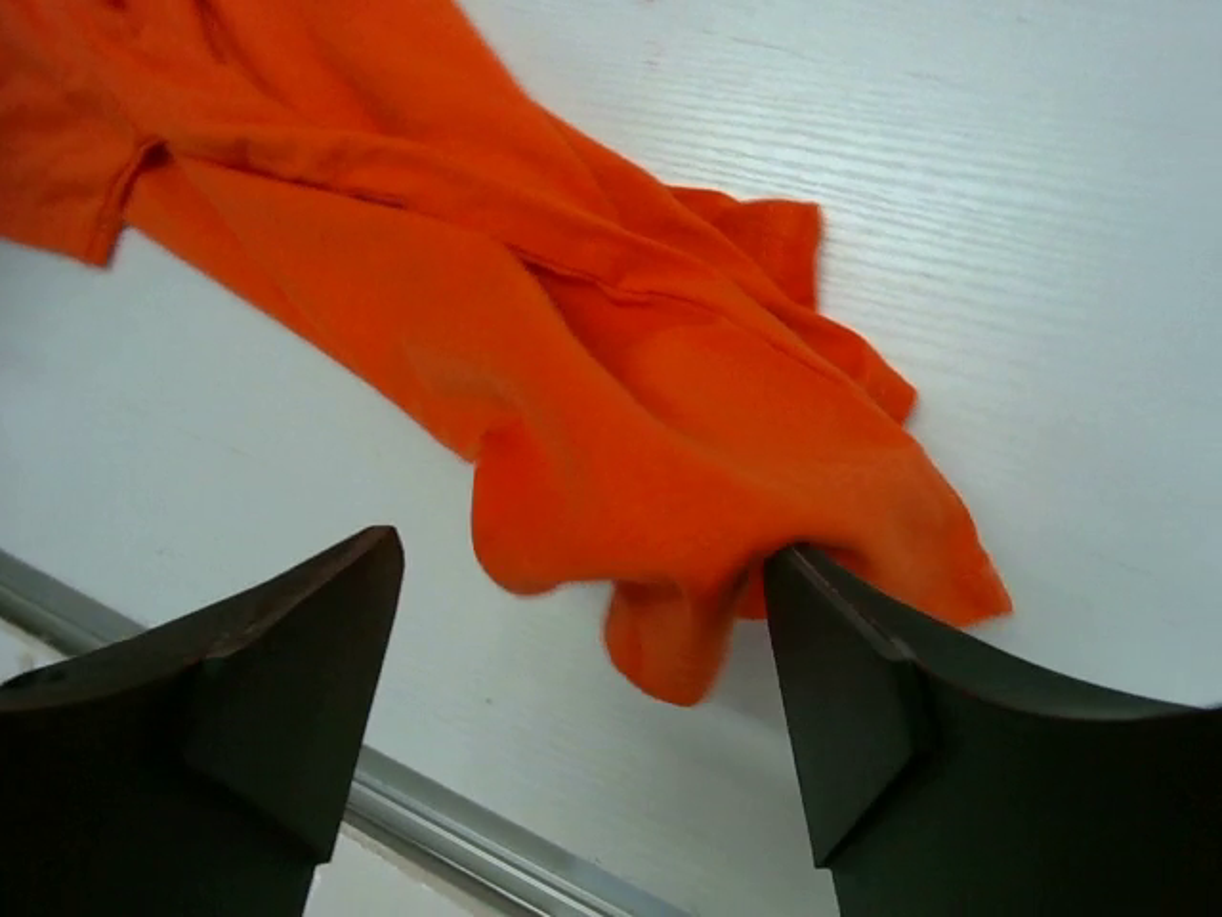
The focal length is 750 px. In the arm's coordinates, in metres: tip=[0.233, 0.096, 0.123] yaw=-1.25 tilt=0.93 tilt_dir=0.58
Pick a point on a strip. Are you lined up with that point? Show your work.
Strip: pixel (480, 841)
Going straight down, the gripper lands at: (646, 534)
Error right in the picture ≈ -0.086 m
Error up in the picture ≈ -0.129 m
Picture right, in the arm's axes = (cos(yaw), sin(yaw)) = (cos(-1.25), sin(-1.25)) = (0.315, -0.949)
Picture up, in the arm's axes = (-sin(yaw), cos(yaw)) = (0.949, 0.315)
Move = error right · picture right + error up · picture up = -0.086 · (0.315, -0.949) + (-0.129) · (0.949, 0.315) = (-0.150, 0.041) m
Goal = tip + move = (0.233, 0.096) + (-0.150, 0.041) = (0.083, 0.137) m
Length of the move = √((-0.150)² + 0.041²) = 0.156 m
Lined up (within 0.02 m)? 0.156 ≥ 0.02, so no
